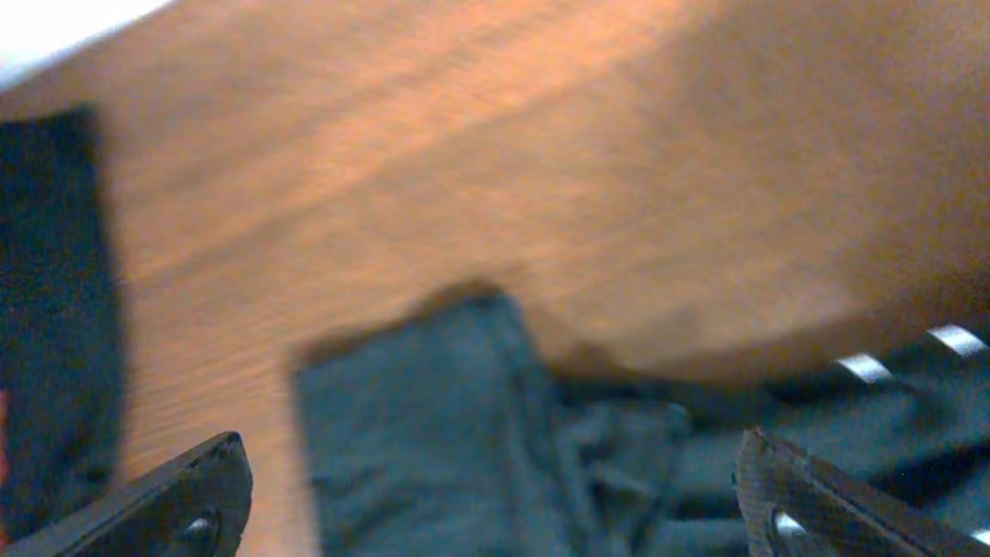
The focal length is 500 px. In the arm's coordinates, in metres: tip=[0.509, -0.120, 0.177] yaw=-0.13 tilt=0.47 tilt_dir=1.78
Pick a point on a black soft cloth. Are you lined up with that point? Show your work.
Black soft cloth: pixel (59, 325)
Going straight down, the gripper lands at: (548, 335)
Error right in the picture ~ -0.301 m
Error up in the picture ~ -0.003 m
Picture right, in the arm's axes = (cos(yaw), sin(yaw)) = (cos(-0.13), sin(-0.13)) = (0.992, -0.130)
Picture up, in the arm's axes = (-sin(yaw), cos(yaw)) = (0.130, 0.992)
Move = error right * picture right + error up * picture up = -0.301 * (0.992, -0.130) + (-0.003) * (0.130, 0.992) = (-0.299, 0.036) m
Goal = tip + move = (0.509, -0.120) + (-0.299, 0.036) = (0.210, -0.084) m
Length of the move = sqrt((-0.299)**2 + 0.036**2) = 0.301 m
Lined up (within 0.02 m)? 0.301 >= 0.02, so no
